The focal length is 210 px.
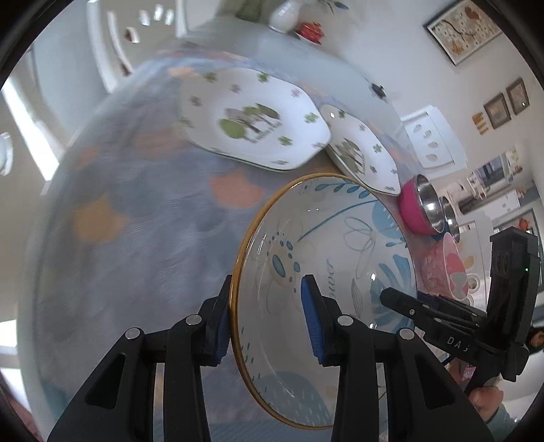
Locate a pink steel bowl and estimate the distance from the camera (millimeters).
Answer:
[420, 207], 292 millimeters

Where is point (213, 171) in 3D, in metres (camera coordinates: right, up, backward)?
(-0.065, 0.064, -0.229)

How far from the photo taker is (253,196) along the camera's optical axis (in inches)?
9.26

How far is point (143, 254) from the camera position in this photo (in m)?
0.164

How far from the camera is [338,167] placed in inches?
11.54

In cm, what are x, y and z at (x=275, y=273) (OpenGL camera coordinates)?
(0.4, -3.2, -14.0)

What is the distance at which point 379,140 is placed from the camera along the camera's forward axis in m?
0.466

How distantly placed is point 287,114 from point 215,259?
0.727 ft

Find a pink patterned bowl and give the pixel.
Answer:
(457,268)

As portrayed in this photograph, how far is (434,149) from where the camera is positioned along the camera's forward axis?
610 mm

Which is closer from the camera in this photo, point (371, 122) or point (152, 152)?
point (152, 152)

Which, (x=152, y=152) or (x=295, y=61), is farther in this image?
(x=295, y=61)

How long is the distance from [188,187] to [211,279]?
101mm

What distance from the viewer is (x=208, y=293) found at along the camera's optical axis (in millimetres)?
175

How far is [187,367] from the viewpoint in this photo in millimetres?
51

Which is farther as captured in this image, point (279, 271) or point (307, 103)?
point (307, 103)

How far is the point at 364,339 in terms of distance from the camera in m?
0.062

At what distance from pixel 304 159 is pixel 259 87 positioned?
13.5 centimetres
